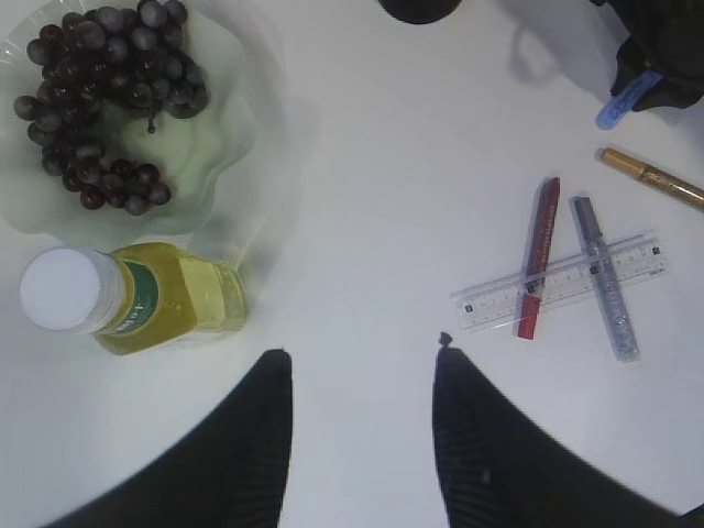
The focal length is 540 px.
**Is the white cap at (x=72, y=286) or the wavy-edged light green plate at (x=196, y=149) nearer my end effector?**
The white cap

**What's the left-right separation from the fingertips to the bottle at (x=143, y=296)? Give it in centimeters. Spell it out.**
Left eleven centimetres

